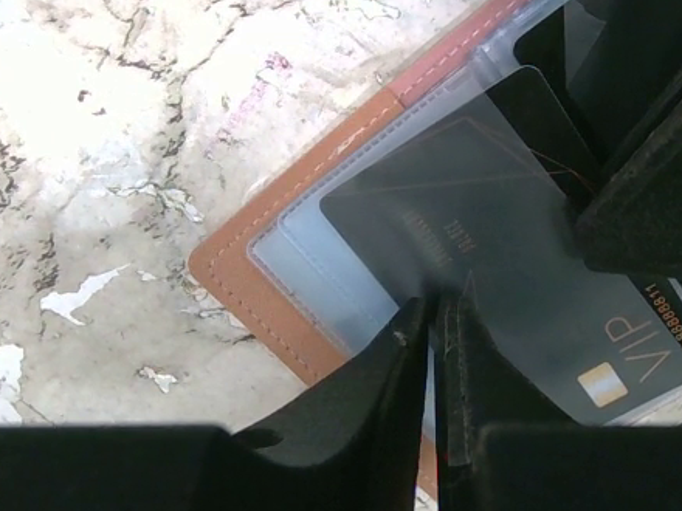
### distance camera the point at (236, 267)
(in inches) Format: JSON
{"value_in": 6.0}

### How far off is the point at (127, 146) from the point at (343, 73) (inches)? Format: JSON
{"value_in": 1.8}

### How far does the point at (14, 107) sit from the point at (99, 208) (inches)? Format: JSON
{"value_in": 1.0}

### camera distance: the point at (343, 73) less than the point at (141, 366)? Format: JSON
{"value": true}

### Could you estimate how far the point at (99, 208) is from the camera (inches)? Format: JSON
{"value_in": 6.0}

### From the camera's point of view, is the point at (14, 107) more than 3 in away? Format: JSON
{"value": true}

### For the log: distance between the point at (236, 267) and the point at (141, 366) (inches)? Format: JSON
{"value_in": 1.3}

